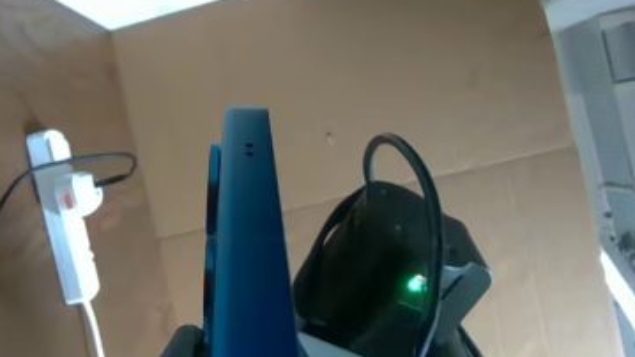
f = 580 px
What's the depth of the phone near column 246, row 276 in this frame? 0.080 m
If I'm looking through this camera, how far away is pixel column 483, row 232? 1.058 m
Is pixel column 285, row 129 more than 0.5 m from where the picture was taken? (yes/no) Yes
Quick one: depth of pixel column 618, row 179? 3.190 m
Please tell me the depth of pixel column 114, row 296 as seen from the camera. 0.790 m
